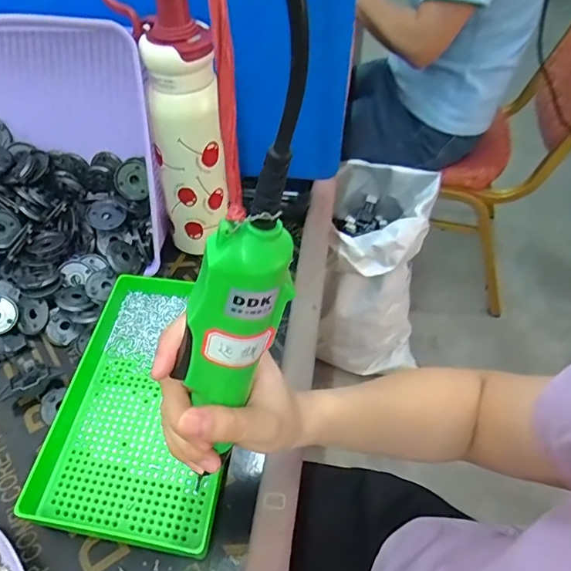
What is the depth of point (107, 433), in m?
0.41
